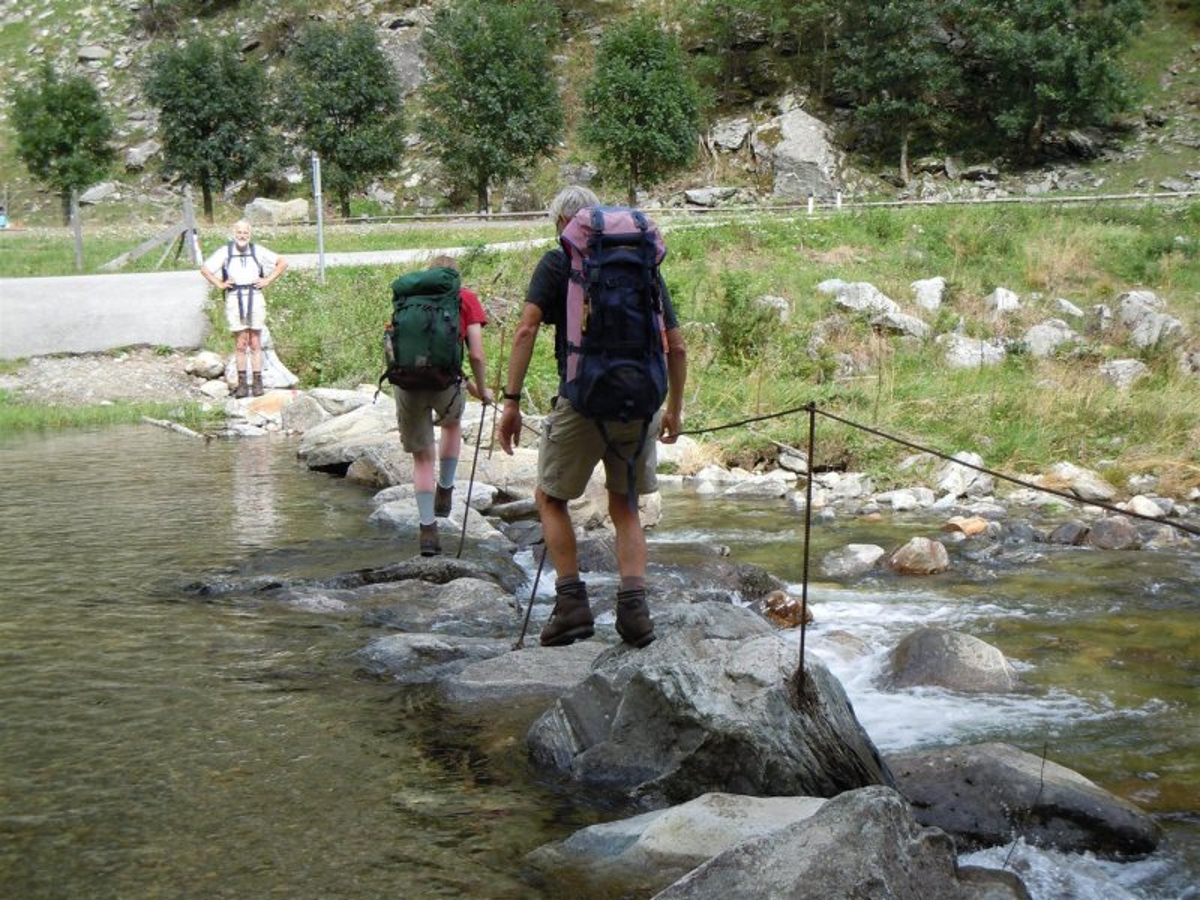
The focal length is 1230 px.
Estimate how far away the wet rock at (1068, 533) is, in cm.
943.0
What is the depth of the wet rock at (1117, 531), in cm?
925.8
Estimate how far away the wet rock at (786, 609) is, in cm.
703.1
